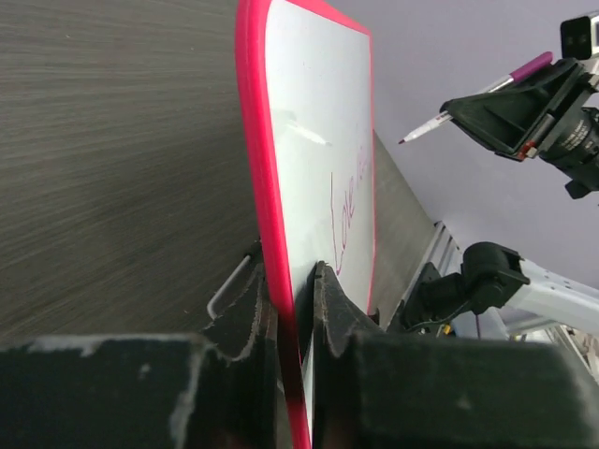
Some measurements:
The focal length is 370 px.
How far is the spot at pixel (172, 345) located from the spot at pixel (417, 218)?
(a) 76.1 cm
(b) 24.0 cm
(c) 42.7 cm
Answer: a
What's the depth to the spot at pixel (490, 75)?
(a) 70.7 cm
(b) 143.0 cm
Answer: a
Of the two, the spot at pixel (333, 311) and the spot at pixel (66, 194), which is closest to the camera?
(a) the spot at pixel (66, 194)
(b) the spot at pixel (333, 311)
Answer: b
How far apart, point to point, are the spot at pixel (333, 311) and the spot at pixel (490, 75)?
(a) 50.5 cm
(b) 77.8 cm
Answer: b
